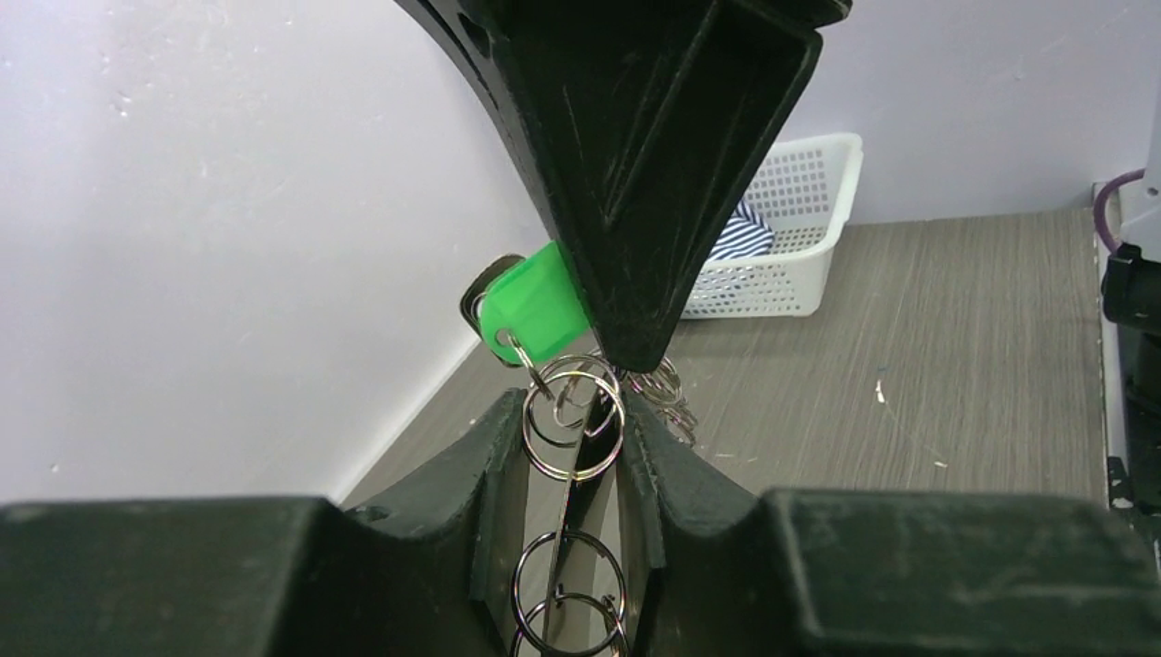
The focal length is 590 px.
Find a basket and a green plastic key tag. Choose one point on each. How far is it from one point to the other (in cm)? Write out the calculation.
Basket: pixel (767, 286), depth ≈ 61.4 cm
Green plastic key tag: pixel (534, 311), depth ≈ 13.3 cm
Offset across the image ≈ 20.9 cm
Depth offset = 61.4 − 13.3 = 48.1 cm
Distance = √(offset across the image² + depth offset²) = √(20.9² + 48.1²) = 52.4 cm
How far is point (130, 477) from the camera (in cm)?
57.7
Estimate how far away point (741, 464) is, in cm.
52.5
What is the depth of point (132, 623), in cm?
3.0
